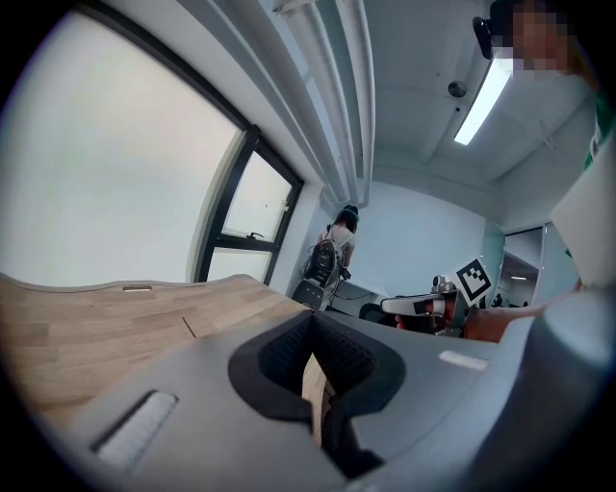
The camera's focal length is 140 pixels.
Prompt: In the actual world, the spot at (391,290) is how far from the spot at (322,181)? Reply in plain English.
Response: It comes to 1.93 metres.

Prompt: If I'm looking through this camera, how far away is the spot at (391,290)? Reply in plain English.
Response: Close to 2.08 metres.

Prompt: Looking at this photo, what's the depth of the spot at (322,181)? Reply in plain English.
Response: It's about 1.58 metres away.

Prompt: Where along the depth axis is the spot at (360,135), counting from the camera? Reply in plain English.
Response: About 2.10 metres from the camera.

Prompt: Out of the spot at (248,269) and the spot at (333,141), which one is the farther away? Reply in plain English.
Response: My answer is the spot at (248,269).

